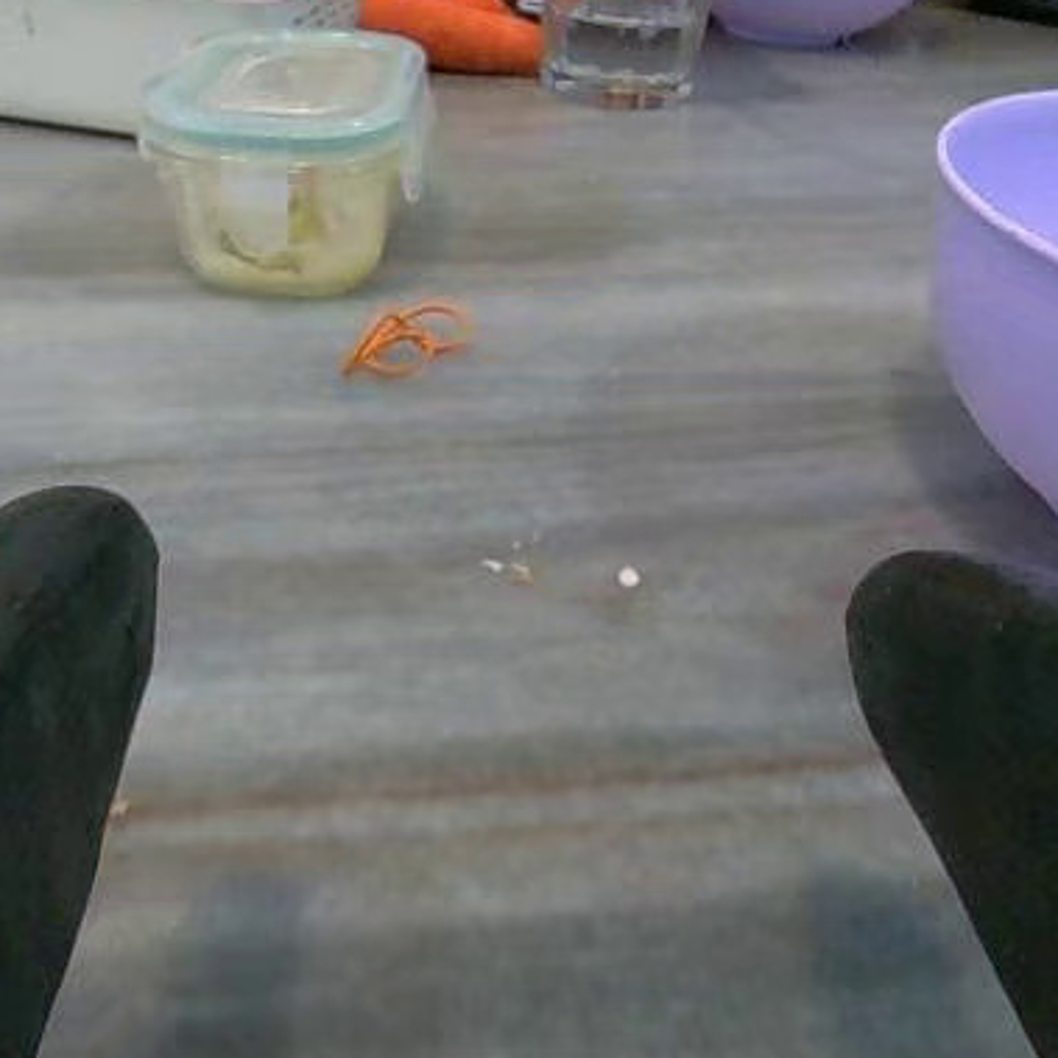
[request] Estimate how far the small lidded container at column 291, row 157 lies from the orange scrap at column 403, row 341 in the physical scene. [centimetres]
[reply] Roughly 5.0 cm.
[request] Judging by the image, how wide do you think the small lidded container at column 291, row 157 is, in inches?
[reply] Roughly 2.6 in.
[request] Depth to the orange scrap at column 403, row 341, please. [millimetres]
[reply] Roughly 275 mm.
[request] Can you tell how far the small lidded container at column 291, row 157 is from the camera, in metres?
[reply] Roughly 0.261 m.
